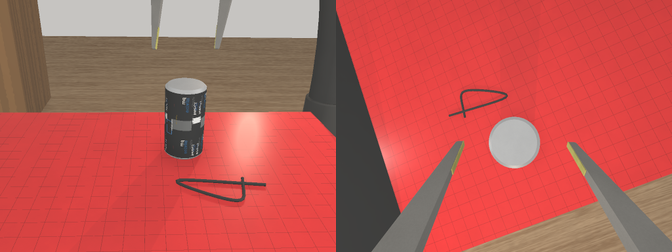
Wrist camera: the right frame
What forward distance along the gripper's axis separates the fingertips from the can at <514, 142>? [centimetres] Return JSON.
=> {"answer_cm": 4.6}
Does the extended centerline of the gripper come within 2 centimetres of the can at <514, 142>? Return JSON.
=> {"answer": false}
